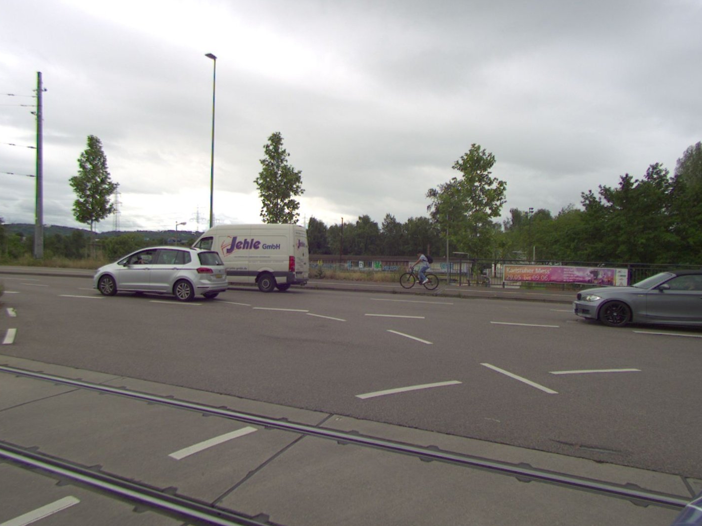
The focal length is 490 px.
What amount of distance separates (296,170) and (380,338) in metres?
20.6

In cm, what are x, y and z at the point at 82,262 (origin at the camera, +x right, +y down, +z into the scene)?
(-1700, 0, 2987)

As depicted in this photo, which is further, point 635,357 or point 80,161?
point 80,161

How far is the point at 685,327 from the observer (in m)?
12.3

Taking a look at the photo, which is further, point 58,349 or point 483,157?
point 483,157

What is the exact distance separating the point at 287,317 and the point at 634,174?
42.6 m

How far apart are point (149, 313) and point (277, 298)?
5.54 metres

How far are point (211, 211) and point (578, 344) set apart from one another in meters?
22.8

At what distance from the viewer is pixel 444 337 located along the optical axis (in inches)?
363

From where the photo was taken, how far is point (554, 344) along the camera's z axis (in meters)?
8.97

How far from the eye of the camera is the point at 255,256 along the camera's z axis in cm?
1902

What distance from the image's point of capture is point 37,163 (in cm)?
3069

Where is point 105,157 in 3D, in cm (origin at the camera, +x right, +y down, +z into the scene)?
(-1583, -656, 3045)

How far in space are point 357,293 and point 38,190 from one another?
79.4ft

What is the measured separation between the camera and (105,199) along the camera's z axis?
29.7 meters

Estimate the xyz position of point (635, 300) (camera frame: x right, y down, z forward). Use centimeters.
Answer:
(658, 83, 1221)

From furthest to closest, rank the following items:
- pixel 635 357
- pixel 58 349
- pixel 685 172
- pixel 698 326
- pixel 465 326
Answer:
pixel 685 172 → pixel 698 326 → pixel 465 326 → pixel 635 357 → pixel 58 349

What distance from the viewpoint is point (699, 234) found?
42.5 metres

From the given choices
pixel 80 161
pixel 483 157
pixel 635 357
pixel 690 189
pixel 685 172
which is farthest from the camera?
pixel 685 172

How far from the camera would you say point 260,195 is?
2786cm

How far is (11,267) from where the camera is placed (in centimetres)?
2697

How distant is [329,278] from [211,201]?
27.3ft

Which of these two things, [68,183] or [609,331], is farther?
[68,183]
